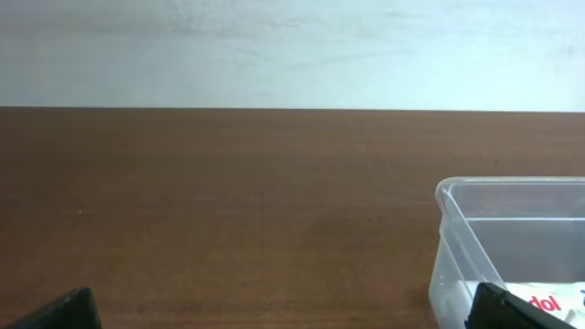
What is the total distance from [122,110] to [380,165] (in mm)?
410

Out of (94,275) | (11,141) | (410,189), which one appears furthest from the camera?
(11,141)

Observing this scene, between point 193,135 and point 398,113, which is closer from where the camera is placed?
point 193,135

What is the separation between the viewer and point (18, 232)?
0.358 metres

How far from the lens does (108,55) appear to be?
580mm

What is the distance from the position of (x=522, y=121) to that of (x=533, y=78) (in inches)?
2.77

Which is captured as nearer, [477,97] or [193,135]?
[193,135]

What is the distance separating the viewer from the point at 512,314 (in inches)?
3.08

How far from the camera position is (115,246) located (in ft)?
1.127

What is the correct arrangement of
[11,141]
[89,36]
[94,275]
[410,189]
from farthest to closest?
1. [89,36]
2. [11,141]
3. [410,189]
4. [94,275]

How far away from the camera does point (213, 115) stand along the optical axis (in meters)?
0.592

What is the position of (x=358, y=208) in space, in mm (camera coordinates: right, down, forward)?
(67, 46, 395)

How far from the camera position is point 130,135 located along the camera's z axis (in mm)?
533

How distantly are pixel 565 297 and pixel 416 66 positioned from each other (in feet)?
1.348

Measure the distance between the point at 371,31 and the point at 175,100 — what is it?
319 mm

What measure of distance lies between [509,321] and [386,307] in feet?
0.744

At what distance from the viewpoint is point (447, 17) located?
1.808 feet

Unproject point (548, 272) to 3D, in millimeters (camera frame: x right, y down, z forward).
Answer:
(203, 86, 302)

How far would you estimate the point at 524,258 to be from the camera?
0.295 meters

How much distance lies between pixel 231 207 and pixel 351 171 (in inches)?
5.97

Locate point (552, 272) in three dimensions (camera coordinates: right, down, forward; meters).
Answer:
(0.205, 0.086, 0.302)

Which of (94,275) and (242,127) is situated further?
(242,127)

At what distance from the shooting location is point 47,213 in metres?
0.383
